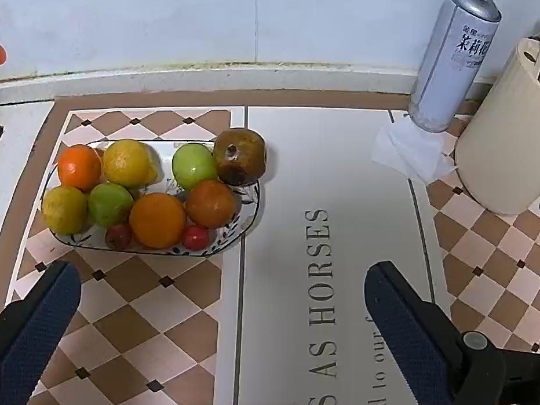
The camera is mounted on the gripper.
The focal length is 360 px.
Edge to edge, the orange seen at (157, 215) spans 6 cm.
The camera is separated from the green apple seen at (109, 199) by 39 cm.
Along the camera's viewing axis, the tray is 41 cm out.
